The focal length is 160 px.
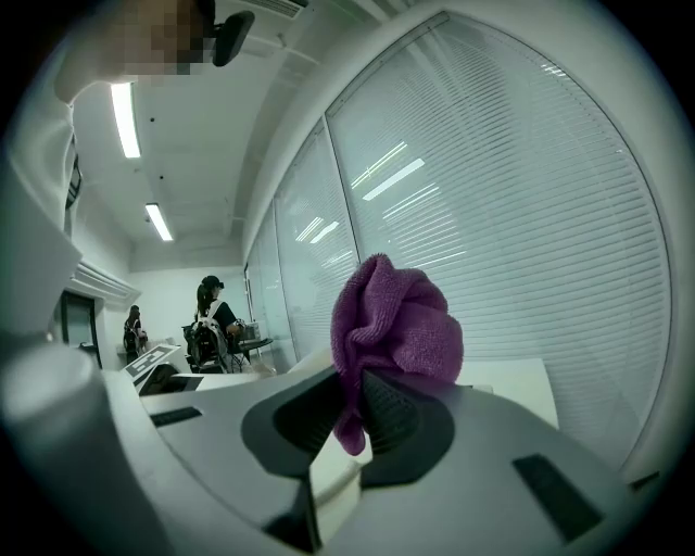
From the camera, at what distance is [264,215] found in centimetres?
204.4

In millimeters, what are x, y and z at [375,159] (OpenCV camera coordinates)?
(122, -554, 643)

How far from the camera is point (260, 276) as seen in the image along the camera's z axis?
2502mm

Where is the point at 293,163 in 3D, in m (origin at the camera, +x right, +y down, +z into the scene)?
(-0.510, -1.095, 1.300)

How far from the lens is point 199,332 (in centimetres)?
108.8

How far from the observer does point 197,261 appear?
3.257 m

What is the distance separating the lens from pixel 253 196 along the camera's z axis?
2.598 metres

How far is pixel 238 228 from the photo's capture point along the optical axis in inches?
146.01

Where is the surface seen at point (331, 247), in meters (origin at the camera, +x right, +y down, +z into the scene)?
(-0.095, -0.191, 0.918)

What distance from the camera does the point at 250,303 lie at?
370.1 centimetres

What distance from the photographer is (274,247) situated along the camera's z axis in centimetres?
176.9

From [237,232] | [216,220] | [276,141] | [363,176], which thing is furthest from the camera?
[237,232]

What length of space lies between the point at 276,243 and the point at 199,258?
3.411 metres

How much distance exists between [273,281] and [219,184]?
91.05 inches

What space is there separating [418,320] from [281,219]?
1737mm

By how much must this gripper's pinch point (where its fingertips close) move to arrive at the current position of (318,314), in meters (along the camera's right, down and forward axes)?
(-0.194, 0.176, 0.981)

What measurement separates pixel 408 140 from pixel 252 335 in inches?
93.16

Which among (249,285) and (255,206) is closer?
(255,206)

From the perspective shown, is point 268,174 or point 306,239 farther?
point 268,174

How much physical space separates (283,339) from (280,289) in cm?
60.3

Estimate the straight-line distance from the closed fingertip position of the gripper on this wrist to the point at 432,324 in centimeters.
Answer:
6.5

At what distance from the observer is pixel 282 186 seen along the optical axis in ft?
5.001

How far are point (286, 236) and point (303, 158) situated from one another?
711 millimetres

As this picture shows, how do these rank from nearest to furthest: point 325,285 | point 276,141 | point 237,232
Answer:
point 325,285, point 276,141, point 237,232

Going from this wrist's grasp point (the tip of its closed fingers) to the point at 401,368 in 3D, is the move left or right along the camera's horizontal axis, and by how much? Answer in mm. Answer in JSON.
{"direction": "right", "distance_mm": 38}

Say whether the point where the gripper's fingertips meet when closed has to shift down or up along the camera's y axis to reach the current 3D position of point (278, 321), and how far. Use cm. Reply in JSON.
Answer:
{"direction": "down", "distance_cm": 44.5}

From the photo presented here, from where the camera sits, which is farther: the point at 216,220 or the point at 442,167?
the point at 216,220
